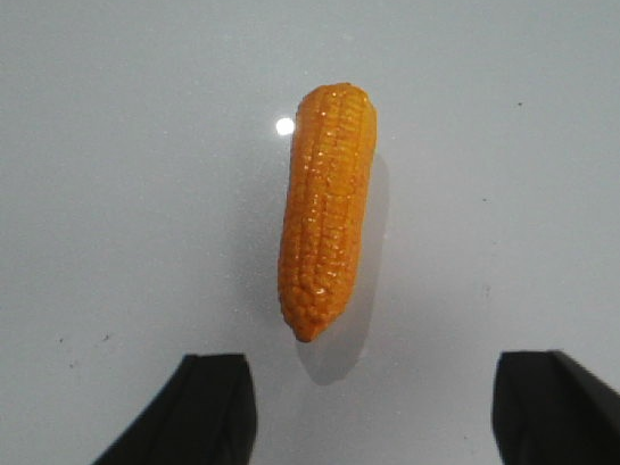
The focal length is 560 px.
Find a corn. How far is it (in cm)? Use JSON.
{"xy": [335, 135], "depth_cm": 27.9}
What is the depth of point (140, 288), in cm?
30.1
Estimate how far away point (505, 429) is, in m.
0.102
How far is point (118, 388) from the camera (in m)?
0.283
